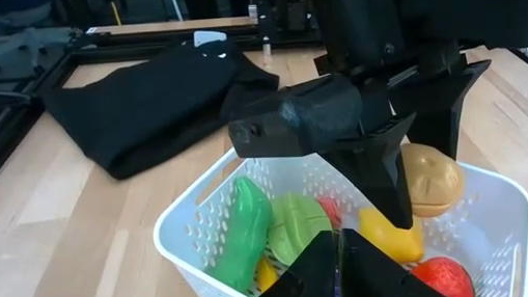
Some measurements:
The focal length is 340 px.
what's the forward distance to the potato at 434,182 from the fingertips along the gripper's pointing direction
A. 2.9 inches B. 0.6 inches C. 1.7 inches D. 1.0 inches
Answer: A
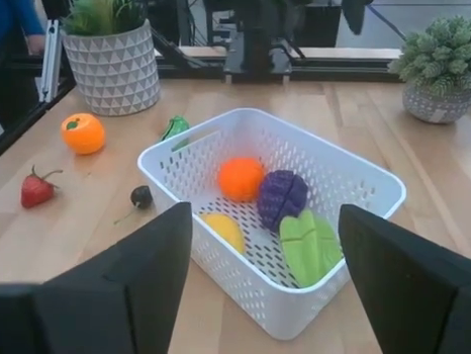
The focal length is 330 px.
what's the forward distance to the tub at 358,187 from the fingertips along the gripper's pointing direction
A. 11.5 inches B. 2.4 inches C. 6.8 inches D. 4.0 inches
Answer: C
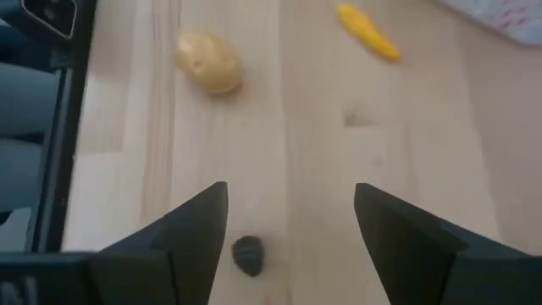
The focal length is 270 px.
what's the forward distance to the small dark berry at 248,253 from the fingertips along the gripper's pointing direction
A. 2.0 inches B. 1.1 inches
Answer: A
